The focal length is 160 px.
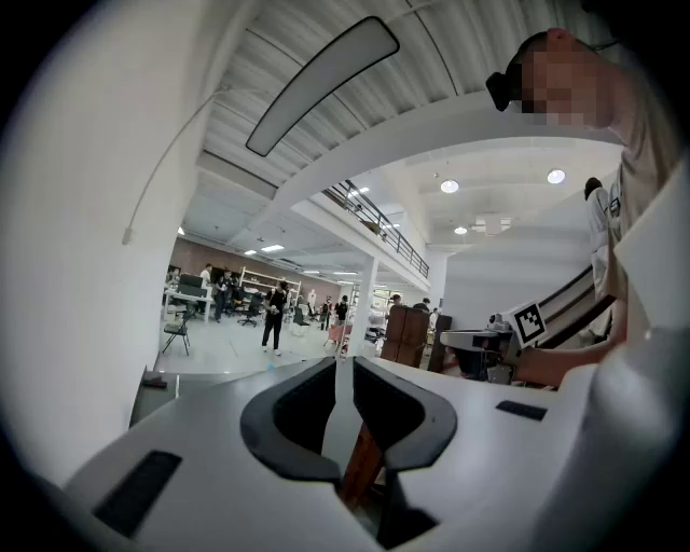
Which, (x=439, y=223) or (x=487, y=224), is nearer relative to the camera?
(x=487, y=224)

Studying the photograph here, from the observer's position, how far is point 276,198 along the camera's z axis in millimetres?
2032

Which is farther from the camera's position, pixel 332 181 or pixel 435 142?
pixel 332 181

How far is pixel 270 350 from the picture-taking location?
342.5cm

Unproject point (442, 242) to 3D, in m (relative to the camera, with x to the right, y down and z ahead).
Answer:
(4.754, -1.697, 7.109)

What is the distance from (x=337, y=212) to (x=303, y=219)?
2.033 feet

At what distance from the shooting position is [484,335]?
21.9 cm

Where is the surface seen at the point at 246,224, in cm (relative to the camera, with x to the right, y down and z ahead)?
(-239.7, -127.3, 351.0)

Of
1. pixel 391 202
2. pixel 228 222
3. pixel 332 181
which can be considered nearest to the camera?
pixel 332 181

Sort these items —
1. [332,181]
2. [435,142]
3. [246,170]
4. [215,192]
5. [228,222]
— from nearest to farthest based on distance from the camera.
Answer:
[435,142]
[332,181]
[246,170]
[215,192]
[228,222]

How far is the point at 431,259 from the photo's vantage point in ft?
24.774

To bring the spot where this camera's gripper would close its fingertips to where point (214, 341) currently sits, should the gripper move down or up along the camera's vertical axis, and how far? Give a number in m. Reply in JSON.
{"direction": "down", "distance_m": 1.390}

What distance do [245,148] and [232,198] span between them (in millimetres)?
1526

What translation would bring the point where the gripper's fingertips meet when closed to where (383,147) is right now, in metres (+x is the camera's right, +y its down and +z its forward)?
(0.279, -1.021, 0.893)

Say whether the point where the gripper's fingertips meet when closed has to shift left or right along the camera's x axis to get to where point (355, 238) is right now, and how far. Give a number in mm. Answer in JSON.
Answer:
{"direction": "right", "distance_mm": 205}

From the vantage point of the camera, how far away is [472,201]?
4870 mm

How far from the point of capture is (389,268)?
176.16 inches

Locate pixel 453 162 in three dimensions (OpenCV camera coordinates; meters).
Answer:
(3.226, -3.414, 3.693)

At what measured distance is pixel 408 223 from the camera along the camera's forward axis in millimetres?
5891

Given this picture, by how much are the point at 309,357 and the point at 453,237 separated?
25.494 ft

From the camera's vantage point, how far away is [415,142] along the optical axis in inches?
34.05

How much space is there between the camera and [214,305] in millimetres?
5428

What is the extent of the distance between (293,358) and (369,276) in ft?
8.435

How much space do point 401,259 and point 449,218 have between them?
4041 millimetres

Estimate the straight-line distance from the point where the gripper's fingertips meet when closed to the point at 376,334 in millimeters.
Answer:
4501

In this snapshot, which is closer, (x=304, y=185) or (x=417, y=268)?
(x=304, y=185)

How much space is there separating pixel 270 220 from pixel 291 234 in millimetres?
742
